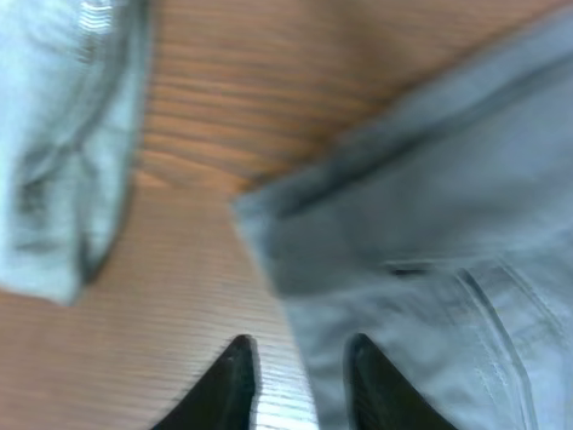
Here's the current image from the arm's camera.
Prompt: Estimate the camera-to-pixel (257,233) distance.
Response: 24.3 cm

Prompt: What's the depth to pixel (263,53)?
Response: 25.6 cm

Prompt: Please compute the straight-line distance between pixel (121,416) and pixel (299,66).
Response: 24.2 cm

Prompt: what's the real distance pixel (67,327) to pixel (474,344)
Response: 24.7 cm

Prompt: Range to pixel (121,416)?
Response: 23.7 cm

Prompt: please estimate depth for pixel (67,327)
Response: 24.6 cm

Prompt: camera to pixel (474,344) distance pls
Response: 22.7 cm

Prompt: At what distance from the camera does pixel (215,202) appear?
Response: 24.7 cm

